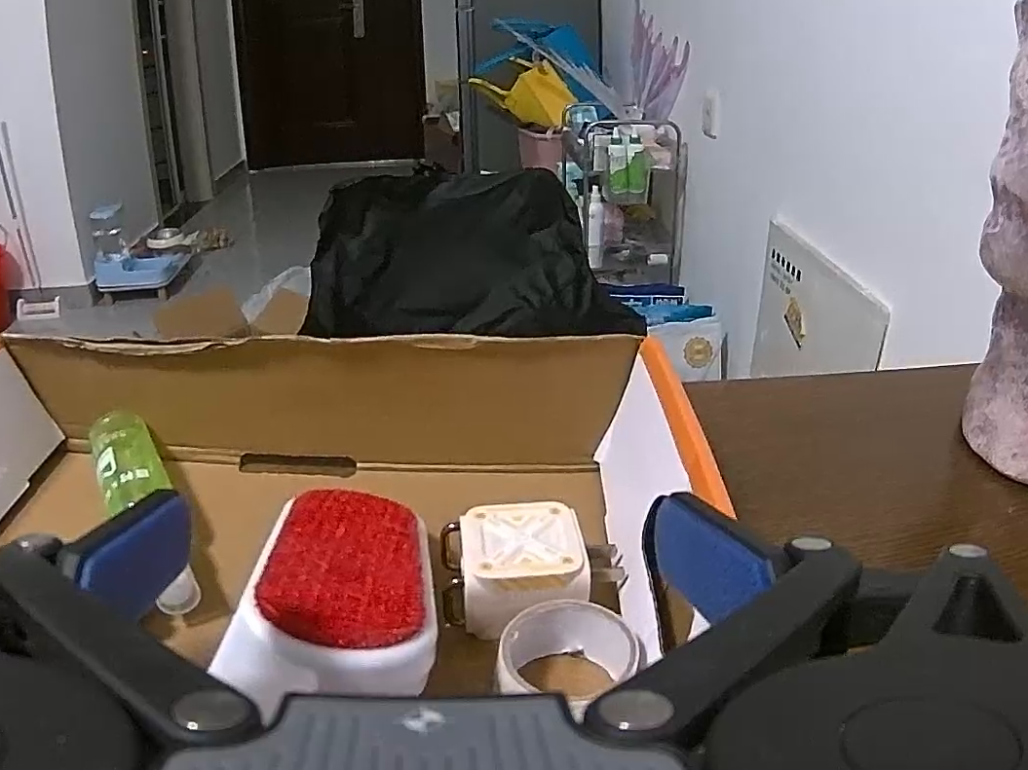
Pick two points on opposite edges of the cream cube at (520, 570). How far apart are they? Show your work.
Physical span: about 4.2 cm
Edge pixels: (461, 575), (589, 565)
Span in the image = sqrt((589 - 461)^2 + (575 - 565)^2) = 128 px
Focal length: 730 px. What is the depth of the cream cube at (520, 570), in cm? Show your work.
Distance = focal length * physical span / span in the image = 730 * 4.2 / 128 = 24.0 cm
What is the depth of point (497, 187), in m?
1.31
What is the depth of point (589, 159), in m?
1.68
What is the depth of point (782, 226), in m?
1.15
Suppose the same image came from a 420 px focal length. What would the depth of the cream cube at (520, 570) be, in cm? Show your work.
Distance = focal length * physical span / span in the image = 420 * 4.2 / 128 = 13.8 cm
